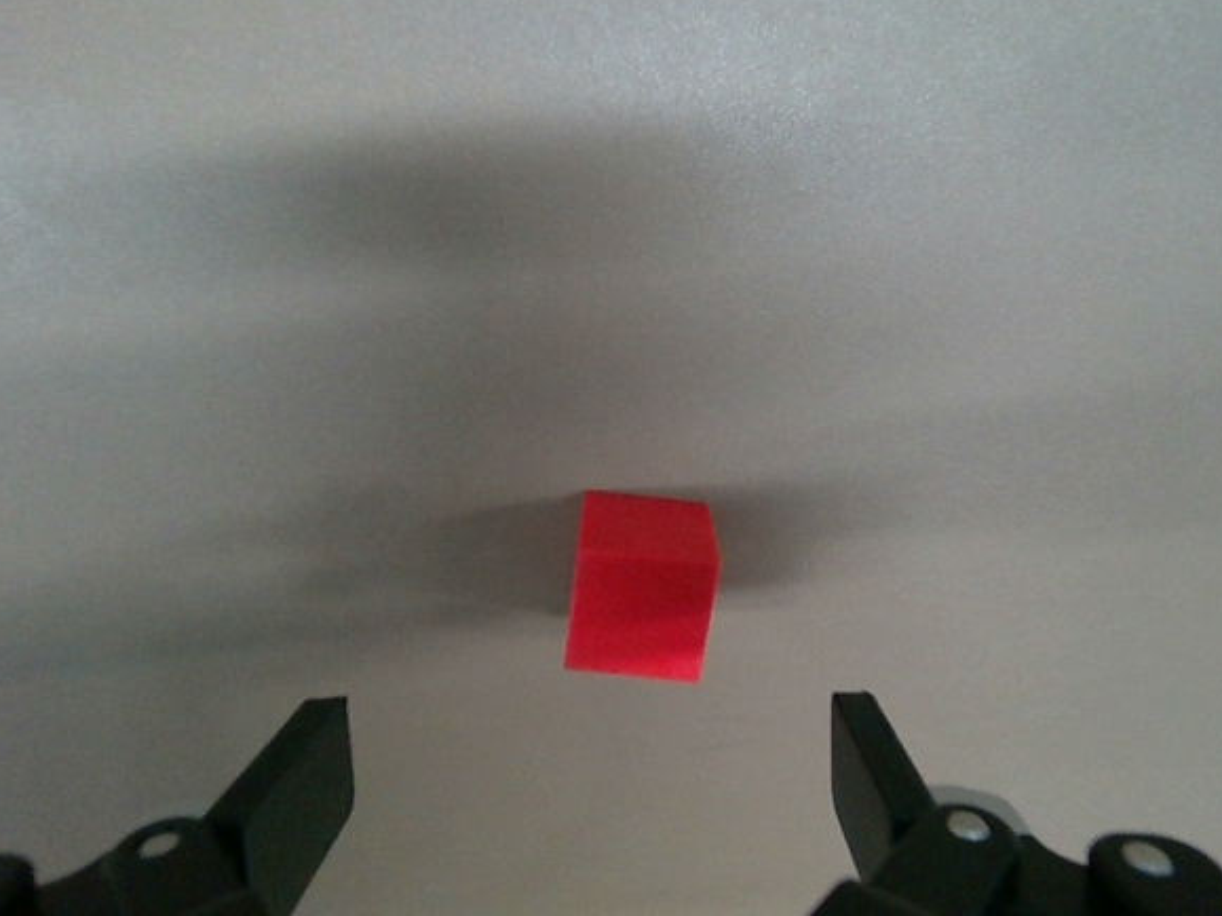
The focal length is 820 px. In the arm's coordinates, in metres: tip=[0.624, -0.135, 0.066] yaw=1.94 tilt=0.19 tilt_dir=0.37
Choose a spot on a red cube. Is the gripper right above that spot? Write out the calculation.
Red cube: pixel (648, 558)
Going straight down, the gripper lands at: (600, 608)
Gap right in the picture ≈ 0.013 m
Gap up in the picture ≈ 0.013 m
Picture right, in the arm's axes = (cos(yaw), sin(yaw)) = (cos(1.94), sin(1.94)) = (-0.361, 0.933)
Picture up, in the arm's axes = (-sin(yaw), cos(yaw)) = (-0.933, -0.361)
Move = gap right × picture right + gap up × picture up = 0.013 × (-0.361, 0.933) + 0.013 × (-0.933, -0.361) = (-0.017, 0.007) m
Goal = tip + move = (0.624, -0.135) + (-0.017, 0.007) = (0.607, -0.128) m
Length of the move = √((-0.017)² + 0.007²) = 0.018 m
Lined up (within 0.02 m)? 0.018 < 0.02, so yes
